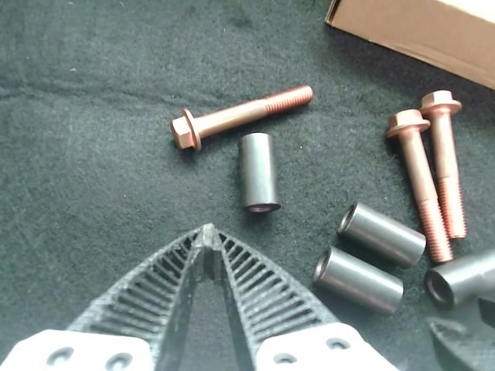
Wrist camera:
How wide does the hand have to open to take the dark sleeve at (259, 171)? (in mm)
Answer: about 16 millimetres
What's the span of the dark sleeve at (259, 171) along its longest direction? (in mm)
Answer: about 36 millimetres
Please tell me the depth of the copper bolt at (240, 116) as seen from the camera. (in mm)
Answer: about 162 millimetres
